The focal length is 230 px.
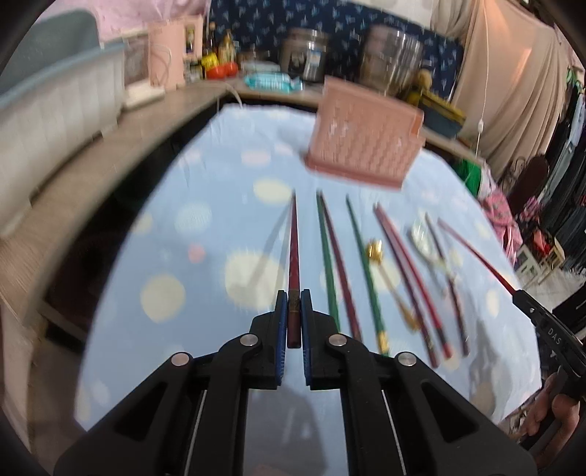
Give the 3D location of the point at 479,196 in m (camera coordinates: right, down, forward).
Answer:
(0.938, -0.210, 0.839)

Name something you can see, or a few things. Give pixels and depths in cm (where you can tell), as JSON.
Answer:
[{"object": "pink appliance", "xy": [167, 55]}, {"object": "dish rack", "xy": [55, 106]}, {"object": "dark red chopstick", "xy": [293, 253]}, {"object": "wooden counter", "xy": [110, 143], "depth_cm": 26.7}, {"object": "pink basket", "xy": [363, 143], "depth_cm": 31.0}]

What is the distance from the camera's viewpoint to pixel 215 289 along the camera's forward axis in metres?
0.199

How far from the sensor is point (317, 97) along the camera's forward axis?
658 mm

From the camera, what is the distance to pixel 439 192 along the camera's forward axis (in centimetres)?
41.8

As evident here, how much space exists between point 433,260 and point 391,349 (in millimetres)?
156

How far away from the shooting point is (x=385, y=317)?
0.210 m

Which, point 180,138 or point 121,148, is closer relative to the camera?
point 121,148

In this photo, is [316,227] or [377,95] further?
[377,95]

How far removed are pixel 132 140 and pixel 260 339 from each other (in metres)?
0.380

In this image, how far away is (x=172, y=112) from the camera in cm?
36.7

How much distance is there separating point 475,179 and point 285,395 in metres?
1.204

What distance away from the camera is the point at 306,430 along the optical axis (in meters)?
0.130

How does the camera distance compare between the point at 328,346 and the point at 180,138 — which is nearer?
the point at 328,346

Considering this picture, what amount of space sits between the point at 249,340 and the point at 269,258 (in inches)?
6.33

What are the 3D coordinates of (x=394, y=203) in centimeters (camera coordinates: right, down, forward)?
(16.6, -5.6, 34.3)

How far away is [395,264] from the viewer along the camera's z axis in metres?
0.259

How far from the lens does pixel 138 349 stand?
0.473 ft
